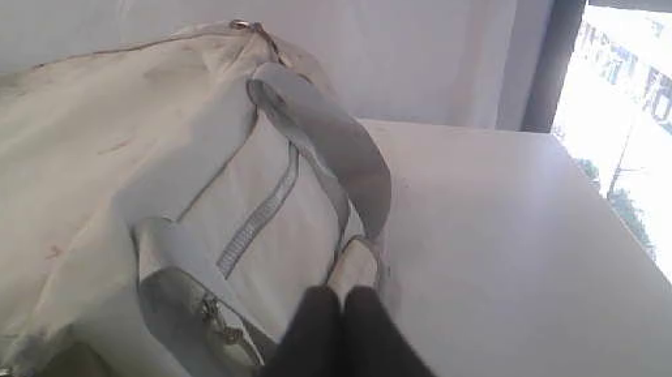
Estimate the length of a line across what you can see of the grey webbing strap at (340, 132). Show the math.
Actual size ≈ 3.8 cm
Edge pixels: (315, 154), (355, 120)
Apparent size = √((355 − 315)² + (154 − 120)²) = 52 px
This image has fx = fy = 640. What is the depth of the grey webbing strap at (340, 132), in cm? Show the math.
Depth = focal length × actual size ÷ apparent size = 640 × 3.8 ÷ 52 = 46.8 cm
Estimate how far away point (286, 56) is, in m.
0.443
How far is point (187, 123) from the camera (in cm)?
32.7
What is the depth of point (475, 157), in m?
0.708
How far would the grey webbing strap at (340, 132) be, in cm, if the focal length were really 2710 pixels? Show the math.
Depth = focal length × actual size ÷ apparent size = 2710 × 3.8 ÷ 52 = 198.0 cm
